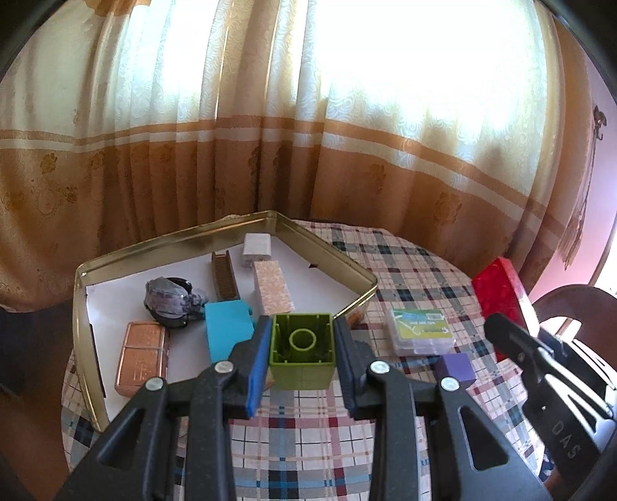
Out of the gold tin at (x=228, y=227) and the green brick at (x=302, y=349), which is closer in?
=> the green brick
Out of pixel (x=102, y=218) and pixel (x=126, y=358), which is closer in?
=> pixel (x=126, y=358)
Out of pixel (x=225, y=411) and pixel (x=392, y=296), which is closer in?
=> pixel (x=225, y=411)
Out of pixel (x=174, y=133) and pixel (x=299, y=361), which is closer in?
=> pixel (x=299, y=361)
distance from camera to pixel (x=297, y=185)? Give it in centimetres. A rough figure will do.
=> around 56 cm
